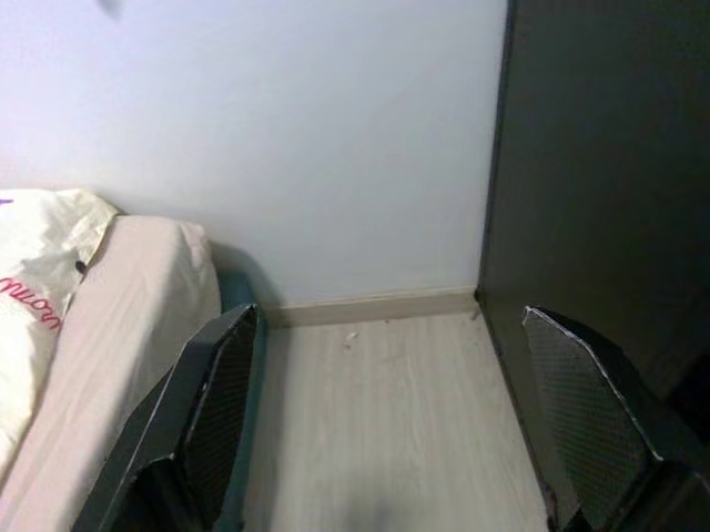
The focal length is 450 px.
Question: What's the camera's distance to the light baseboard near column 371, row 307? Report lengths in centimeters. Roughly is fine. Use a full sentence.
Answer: The light baseboard near column 371, row 307 has a depth from the camera of 99 cm.

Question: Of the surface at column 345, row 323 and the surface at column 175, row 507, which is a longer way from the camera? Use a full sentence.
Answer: Of the surface at column 345, row 323 and the surface at column 175, row 507, the more remote from the camera is the surface at column 345, row 323.

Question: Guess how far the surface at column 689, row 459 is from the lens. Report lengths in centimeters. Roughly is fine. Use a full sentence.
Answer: From the viewpoint of this photo, the surface at column 689, row 459 is 6 cm away.

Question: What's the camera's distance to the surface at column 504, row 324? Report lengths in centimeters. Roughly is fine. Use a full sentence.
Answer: From where the picture was taken, the surface at column 504, row 324 is about 79 cm away.

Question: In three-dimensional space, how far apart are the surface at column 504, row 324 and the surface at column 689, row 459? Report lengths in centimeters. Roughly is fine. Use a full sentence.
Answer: distance from the surface at column 504, row 324 to the surface at column 689, row 459 is roughly 76 cm

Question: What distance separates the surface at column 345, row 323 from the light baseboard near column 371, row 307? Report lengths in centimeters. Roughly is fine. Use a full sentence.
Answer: The 3D distance between the surface at column 345, row 323 and the light baseboard near column 371, row 307 comes to 7 cm.

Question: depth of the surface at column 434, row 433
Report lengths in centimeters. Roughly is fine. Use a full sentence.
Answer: Measured from the camera, the surface at column 434, row 433 is 83 cm away.

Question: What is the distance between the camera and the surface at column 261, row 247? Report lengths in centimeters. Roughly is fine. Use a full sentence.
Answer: Seen from the camera, the surface at column 261, row 247 lies at a depth of 88 cm.

